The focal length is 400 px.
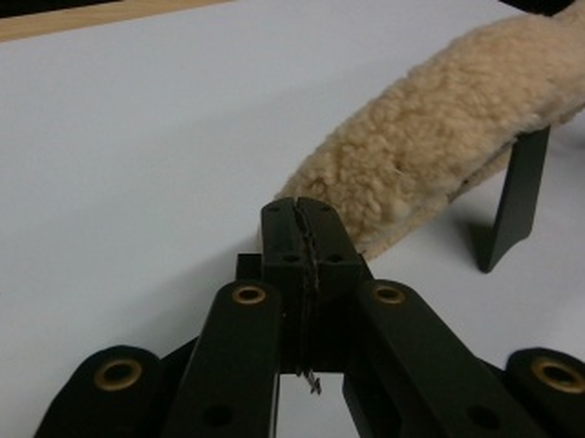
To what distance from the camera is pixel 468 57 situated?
100mm

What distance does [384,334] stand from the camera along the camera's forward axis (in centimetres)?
6.5

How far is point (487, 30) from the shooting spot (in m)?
0.10

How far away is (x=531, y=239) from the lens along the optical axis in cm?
24.5

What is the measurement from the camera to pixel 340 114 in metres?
0.30

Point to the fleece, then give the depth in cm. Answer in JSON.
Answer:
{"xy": [454, 117], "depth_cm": 9.6}

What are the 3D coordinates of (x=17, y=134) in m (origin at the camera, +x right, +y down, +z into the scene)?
(-0.169, -0.052, 0.229)

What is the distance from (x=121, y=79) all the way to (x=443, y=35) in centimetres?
34.1

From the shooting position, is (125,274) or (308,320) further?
(125,274)

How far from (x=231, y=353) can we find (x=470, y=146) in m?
0.07

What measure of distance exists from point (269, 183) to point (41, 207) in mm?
126

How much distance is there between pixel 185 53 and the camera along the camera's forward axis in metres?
0.33

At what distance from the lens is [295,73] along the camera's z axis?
0.33 metres

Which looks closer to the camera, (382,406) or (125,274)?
(382,406)

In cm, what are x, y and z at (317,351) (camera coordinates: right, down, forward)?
(0.5, 2.8, 8.4)

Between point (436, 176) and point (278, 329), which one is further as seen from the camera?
point (436, 176)

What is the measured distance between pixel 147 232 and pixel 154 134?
83 mm

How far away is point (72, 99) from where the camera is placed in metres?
0.26
